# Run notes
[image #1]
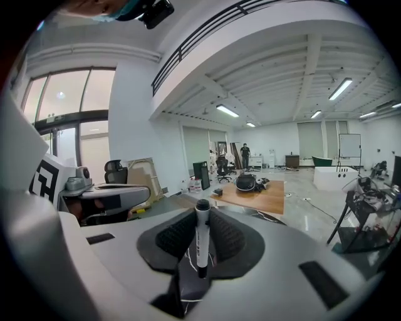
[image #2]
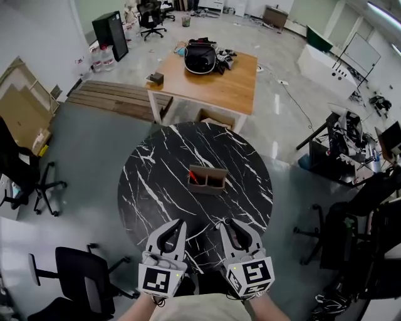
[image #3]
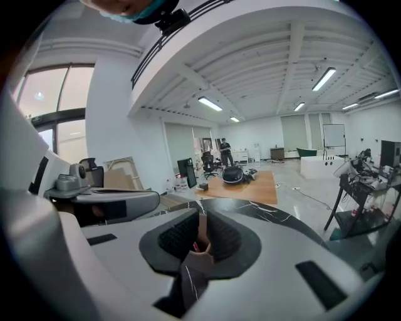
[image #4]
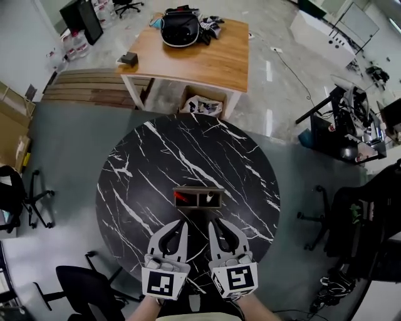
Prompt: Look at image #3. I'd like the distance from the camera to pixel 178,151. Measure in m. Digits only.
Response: 3.88

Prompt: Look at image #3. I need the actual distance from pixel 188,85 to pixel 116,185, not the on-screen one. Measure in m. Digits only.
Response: 3.07

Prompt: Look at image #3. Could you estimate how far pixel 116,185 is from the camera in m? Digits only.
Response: 1.80

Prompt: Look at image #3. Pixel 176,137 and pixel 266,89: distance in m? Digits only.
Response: 3.80

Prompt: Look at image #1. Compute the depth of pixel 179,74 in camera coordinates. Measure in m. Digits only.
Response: 1.32

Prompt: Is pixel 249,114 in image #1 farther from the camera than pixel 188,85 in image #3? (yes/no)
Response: yes

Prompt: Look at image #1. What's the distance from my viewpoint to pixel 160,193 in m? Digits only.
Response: 2.63

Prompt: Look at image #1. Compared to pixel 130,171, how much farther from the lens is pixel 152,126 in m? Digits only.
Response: 0.55

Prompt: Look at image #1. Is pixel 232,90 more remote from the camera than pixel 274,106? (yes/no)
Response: no

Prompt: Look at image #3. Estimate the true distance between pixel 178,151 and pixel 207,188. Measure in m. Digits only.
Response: 2.91

